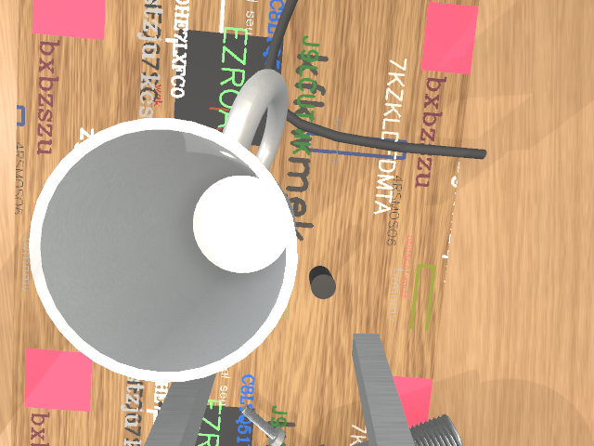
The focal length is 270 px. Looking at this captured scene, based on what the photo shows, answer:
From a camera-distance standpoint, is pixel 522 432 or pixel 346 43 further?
pixel 522 432

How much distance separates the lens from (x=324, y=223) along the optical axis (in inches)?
7.32

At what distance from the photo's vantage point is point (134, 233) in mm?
114

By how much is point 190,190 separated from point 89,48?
122 millimetres

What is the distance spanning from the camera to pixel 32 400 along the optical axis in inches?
7.55

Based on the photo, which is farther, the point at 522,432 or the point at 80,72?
the point at 522,432

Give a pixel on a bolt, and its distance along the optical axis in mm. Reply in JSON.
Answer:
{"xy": [265, 426], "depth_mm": 187}

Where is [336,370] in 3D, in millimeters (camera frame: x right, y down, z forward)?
(28, 105, 193)

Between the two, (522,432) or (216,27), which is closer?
(216,27)

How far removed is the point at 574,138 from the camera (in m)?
0.18

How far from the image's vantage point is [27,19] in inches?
6.89

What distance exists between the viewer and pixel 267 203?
0.18 meters

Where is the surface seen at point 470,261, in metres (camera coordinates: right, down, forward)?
(0.121, 0.027, 0.189)

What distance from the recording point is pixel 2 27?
0.577ft

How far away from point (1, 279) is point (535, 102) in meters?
0.38

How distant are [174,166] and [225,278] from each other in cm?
7.9

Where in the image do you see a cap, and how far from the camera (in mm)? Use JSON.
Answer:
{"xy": [322, 282], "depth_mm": 164}

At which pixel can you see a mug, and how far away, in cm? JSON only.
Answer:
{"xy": [169, 241], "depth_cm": 14.5}

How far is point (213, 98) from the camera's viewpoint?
0.589 ft

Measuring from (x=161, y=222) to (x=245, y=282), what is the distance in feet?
0.18
